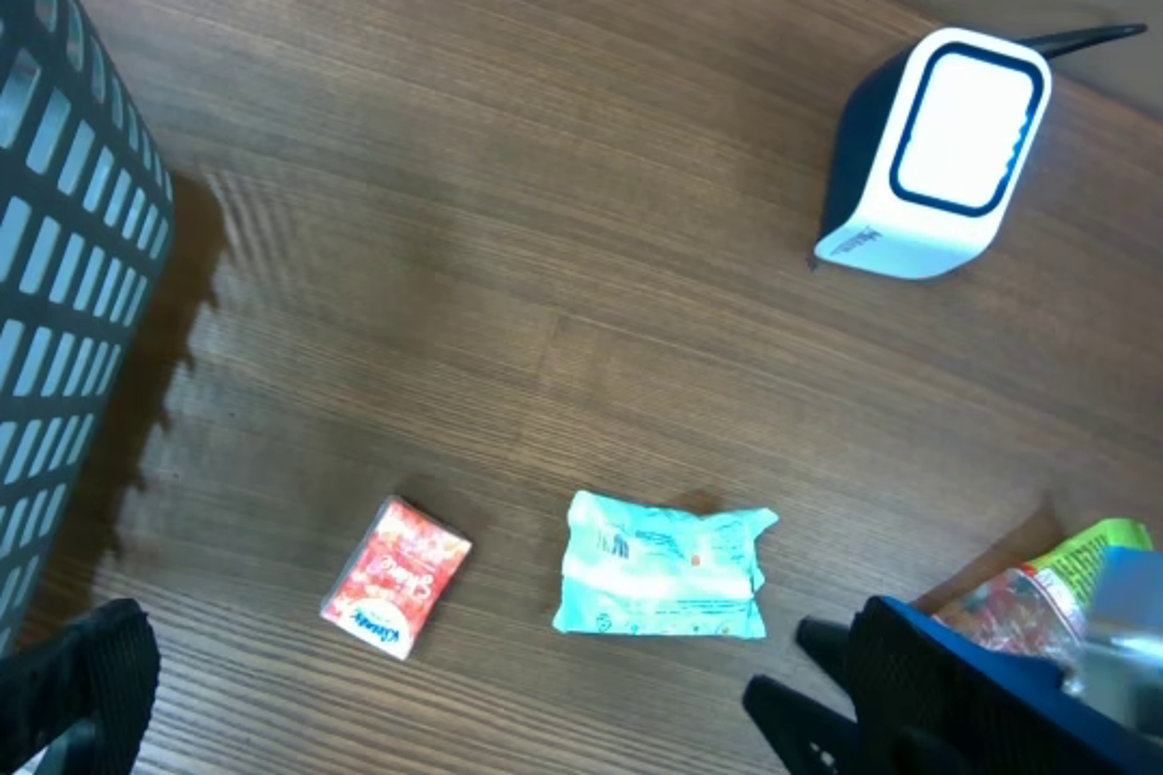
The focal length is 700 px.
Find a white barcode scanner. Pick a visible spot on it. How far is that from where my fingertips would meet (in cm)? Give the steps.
Where the fingertips would meet: at (499, 637), depth ~ 9.5 cm
White barcode scanner: at (946, 108), depth ~ 38.2 cm
Forward = object depth - fingertip depth = 38.2 - 9.5 = 28.7 cm
Right of the fingertips ~ 24.4 cm
Down from the fingertips ~ -18.9 cm
Distance = sqrt(forward**2 + right**2 + down**2) = sqrt(28.7**2 + 24.4**2 + (-18.9)**2) = 42.1 cm
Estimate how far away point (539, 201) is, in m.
0.43
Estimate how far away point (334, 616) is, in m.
0.37
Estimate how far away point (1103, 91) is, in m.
0.49
